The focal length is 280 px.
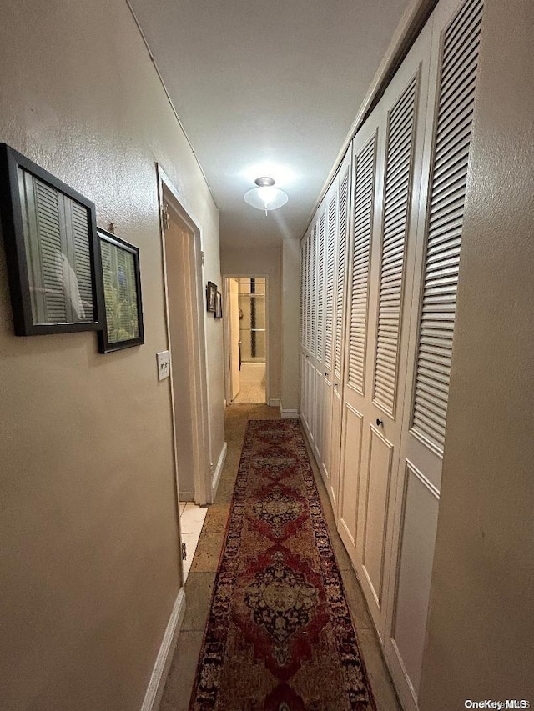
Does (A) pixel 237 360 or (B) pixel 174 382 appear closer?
(B) pixel 174 382

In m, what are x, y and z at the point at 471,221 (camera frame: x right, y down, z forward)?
(0.46, -0.31, 0.64)

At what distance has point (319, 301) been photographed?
8.19 ft

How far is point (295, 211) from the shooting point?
2.77 m

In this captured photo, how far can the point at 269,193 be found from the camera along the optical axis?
2029 millimetres

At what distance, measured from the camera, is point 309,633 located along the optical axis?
127 centimetres

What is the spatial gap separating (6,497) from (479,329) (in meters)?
0.93

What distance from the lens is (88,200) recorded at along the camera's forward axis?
0.65m

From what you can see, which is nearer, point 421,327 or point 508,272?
point 508,272

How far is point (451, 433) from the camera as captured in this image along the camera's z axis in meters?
0.69

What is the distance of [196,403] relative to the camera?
203 cm

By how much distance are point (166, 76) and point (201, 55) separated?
189 millimetres

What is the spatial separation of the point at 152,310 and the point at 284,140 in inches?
51.1

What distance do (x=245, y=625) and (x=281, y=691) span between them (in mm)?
280

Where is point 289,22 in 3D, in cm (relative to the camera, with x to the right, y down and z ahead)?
(8, -114, 97)

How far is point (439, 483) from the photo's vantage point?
819 mm

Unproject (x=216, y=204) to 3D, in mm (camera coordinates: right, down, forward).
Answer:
(-457, -1367, 2561)

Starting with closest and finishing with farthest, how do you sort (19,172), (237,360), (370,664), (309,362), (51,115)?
1. (19,172)
2. (51,115)
3. (370,664)
4. (309,362)
5. (237,360)

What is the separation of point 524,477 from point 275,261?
3.99 m

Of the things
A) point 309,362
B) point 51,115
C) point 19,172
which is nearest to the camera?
point 19,172

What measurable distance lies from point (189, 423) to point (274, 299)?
8.71 feet

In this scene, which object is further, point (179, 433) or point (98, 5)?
point (179, 433)

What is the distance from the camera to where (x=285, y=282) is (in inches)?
148
